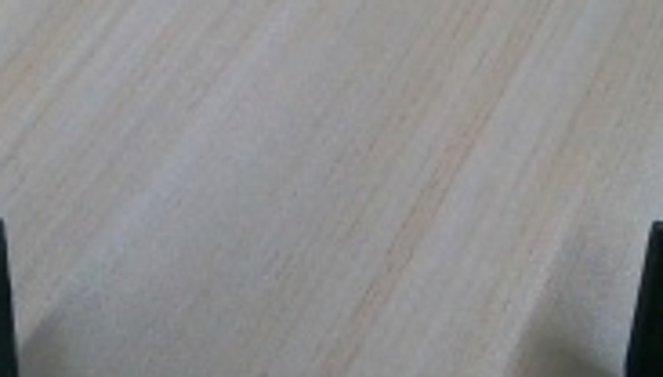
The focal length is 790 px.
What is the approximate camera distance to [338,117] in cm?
12.7

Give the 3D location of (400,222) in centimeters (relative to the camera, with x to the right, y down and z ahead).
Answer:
(1.0, 0.5, 11.9)

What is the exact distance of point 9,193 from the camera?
11.5 cm

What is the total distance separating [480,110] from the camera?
0.426 ft

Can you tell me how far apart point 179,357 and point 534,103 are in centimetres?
7.0

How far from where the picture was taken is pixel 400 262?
11.5 cm

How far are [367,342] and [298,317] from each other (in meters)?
0.010

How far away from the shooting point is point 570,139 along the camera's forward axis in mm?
129

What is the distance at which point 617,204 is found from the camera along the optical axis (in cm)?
12.3

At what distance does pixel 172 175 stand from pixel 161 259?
1.4 centimetres

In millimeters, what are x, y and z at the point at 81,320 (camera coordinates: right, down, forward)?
(-35, 18, 106)

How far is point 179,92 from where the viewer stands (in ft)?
0.415

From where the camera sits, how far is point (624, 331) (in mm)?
114

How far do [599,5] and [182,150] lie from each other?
0.077 metres

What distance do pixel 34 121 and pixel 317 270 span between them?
5.1cm

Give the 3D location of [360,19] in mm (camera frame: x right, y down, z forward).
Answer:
(4, -29, 137)

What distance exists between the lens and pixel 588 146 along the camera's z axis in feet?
0.420

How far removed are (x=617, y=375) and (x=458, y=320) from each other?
22mm
